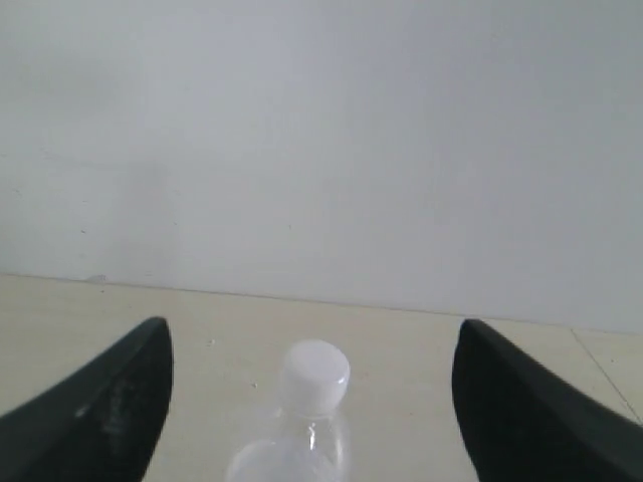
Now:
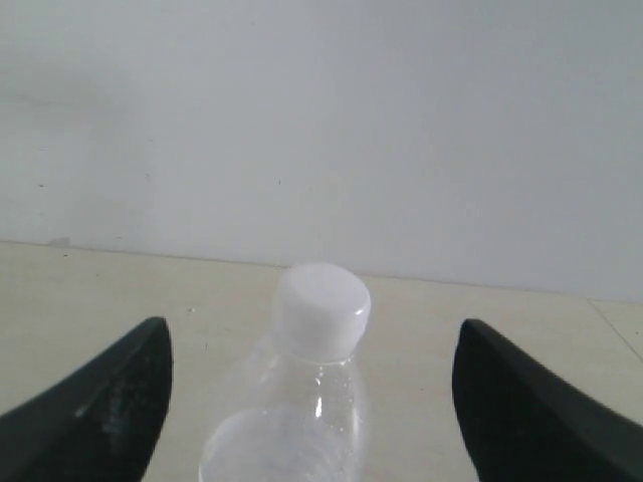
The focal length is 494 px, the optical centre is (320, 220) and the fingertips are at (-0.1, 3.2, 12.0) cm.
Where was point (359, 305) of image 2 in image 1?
[341, 376]
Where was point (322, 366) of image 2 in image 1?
[313, 419]
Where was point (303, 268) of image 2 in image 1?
[302, 345]
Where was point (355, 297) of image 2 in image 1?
[338, 370]
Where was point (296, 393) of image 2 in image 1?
[297, 429]
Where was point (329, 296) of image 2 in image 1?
[319, 369]
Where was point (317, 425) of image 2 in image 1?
[313, 454]
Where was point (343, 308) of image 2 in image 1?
[328, 379]
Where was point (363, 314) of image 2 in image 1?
[343, 382]
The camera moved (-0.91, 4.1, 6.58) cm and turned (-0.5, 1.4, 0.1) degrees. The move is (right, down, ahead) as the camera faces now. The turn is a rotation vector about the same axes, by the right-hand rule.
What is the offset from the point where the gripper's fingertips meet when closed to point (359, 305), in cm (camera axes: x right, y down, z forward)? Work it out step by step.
In image 1: (341, 376)
Lens distortion: small
Corrected for the turn = (341, 376) rotated by (0.5, -1.4, -0.1) degrees = (329, 371)
Shift in y = 371 - 305 = 66 px
Pixels from centre = 371 - 220 = 151 px
Depth = (focal length * move down - pixels from centre * move ahead) / shift = (494 * 4.1 - 151 * 6.58) / 66 = (2025.4 - 993.58) / 66 = 1031.82 / 66 = 15.6 cm
Right of the camera = (x - centre x) * depth / focal length = (359 - 320) * 15.6 / 494 = 1.2 cm
Down from the camera = (y - centre y) * depth / focal length = (305 - 220) * 15.6 / 494 = 2.7 cm
From the fingertips = (right, down, depth) - fingertips = (1.2, 2.7, 15.6) - (-0.1, 3.2, 12.0) = (1.3, -0.5, 3.6) cm
Between the fingers? no
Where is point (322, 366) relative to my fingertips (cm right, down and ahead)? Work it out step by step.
In image 1: (313, 419)
Lens distortion: small
Corrected for the turn = (313, 419) rotated by (0.5, -1.4, -0.1) degrees = (301, 414)
Shift in y = 414 - 366 = 48 px
Pixels from centre = 414 - 220 = 194 px
Depth = (focal length * move down - pixels from centre * move ahead) / shift = (494 * 4.1 - 194 * 6.58) / 48 = (2025.4 - 1276.52) / 48 = 748.88 / 48 = 15.6 cm
Right of the camera = (x - centre x) * depth / focal length = (322 - 320) * 15.6 / 494 = 0.1 cm
Down from the camera = (y - centre y) * depth / focal length = (366 - 220) * 15.6 / 494 = 4.6 cm
From the fingertips = (right, down, depth) - fingertips = (0.1, 4.6, 15.6) - (-0.1, 3.2, 12.0) = (0.2, 1.4, 3.6) cm
Between the fingers? no
